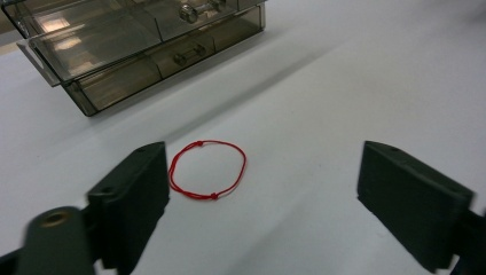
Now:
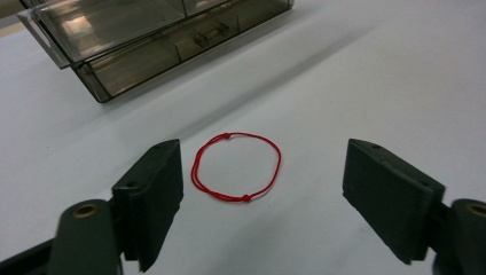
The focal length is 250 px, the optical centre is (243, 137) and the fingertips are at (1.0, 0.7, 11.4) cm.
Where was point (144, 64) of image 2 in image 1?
[129, 81]
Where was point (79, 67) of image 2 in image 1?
[68, 84]
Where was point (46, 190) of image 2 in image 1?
[34, 196]
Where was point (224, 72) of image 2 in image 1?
[200, 88]
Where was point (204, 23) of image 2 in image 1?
[183, 44]
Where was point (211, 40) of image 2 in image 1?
[189, 59]
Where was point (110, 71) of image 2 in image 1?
[97, 88]
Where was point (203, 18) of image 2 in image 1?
[183, 40]
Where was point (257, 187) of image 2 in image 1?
[224, 186]
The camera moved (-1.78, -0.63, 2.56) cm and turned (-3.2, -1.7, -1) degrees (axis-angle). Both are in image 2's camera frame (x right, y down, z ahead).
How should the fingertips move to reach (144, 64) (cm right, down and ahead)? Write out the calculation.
In image 1: (129, 81)
Lens distortion: small
Without the rotation = (129, 81) rotated by (3.2, 1.7, 1) degrees = (137, 65)
Disparity in x = 137 - 144 = -7 px, too small to triangulate
Depth ≈ 22.5 cm
Right of the camera = (x - centre x) * depth / focal length = (144 - 243) * 22.5 / 250 = -8.9 cm
Down from the camera = (y - centre y) * depth / focal length = (64 - 137) * 22.5 / 250 = -6.6 cm
From the fingertips = (right, down, depth) - fingertips = (-8.9, -6.6, 22.5) - (1.0, 0.7, 11.4) = (-9.9, -7.3, 11.1) cm
Between the fingers? no
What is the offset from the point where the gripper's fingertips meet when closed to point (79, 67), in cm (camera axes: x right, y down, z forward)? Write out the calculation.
In image 1: (68, 84)
Lens distortion: small
Without the rotation = (68, 84) rotated by (3.2, 1.7, 1) degrees = (78, 67)
Disparity in x = 78 - 79 = -1 px, too small to triangulate
Depth ≈ 19.0 cm
Right of the camera ≈ -12.6 cm
Down from the camera ≈ -5.4 cm
From the fingertips = (right, down, depth) - fingertips = (-12.6, -5.4, 19.0) - (1.0, 0.7, 11.4) = (-13.6, -6.1, 7.6) cm
Between the fingers? no
